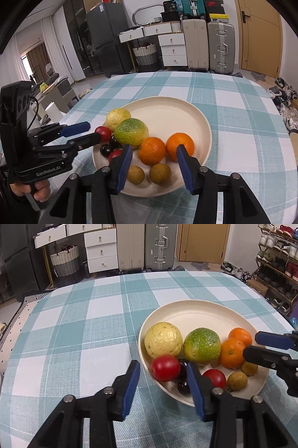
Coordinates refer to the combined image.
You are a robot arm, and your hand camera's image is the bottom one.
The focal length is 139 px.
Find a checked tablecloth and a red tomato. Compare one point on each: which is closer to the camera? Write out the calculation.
Checked tablecloth: at (77, 322), depth ≈ 22.9 cm
Red tomato: at (165, 368), depth ≈ 13.0 cm
Depths: 13.0 < 22.9
Closer to the camera: red tomato
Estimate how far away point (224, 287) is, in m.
0.379
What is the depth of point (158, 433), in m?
0.115
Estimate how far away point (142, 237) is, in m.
1.216
